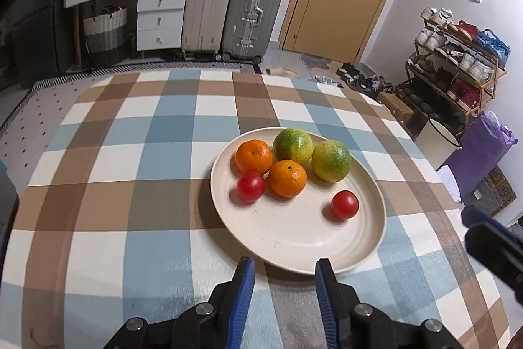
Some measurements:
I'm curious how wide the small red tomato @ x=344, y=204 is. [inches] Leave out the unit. 1.3
